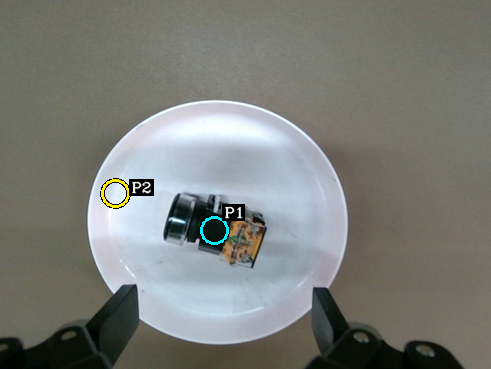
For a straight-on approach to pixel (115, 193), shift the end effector eight centimetres to the left and five centimetres up.
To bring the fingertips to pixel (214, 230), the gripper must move one centimetre to the left, three centimetres up and four centimetres forward.
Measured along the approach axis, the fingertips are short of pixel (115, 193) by six centimetres.
